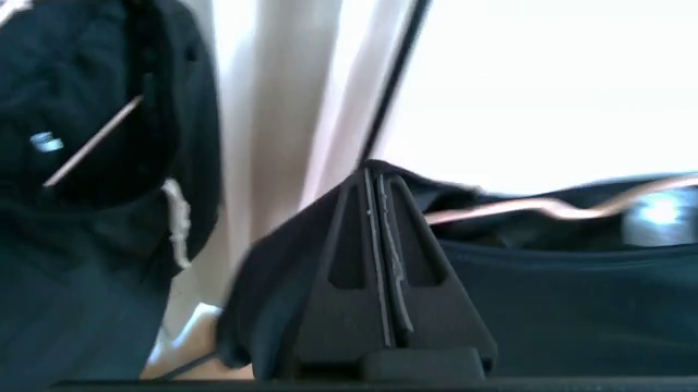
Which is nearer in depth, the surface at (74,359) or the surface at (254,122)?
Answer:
surface at (74,359)
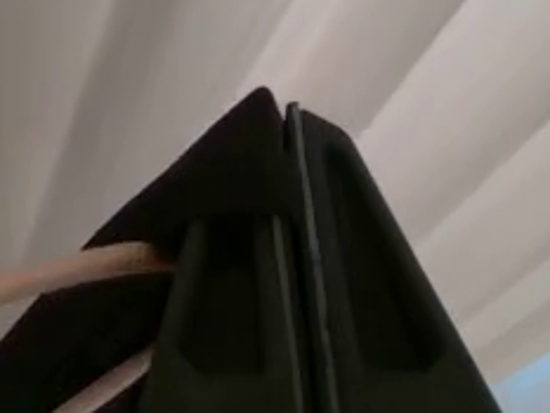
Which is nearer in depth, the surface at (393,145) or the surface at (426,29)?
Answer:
surface at (426,29)
